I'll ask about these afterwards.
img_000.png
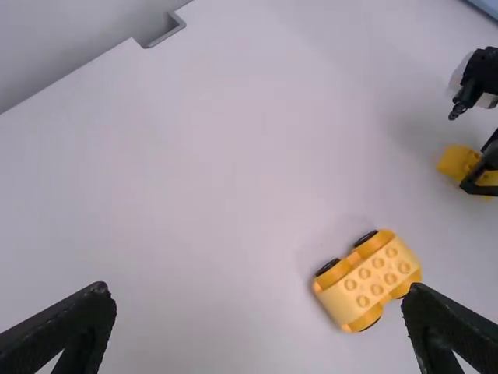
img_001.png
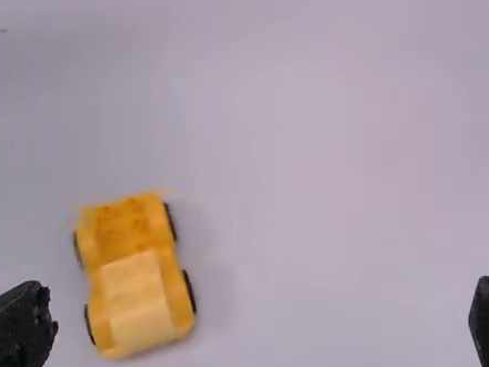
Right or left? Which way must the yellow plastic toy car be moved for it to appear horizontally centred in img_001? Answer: right
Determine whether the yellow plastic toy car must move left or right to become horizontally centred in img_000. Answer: left
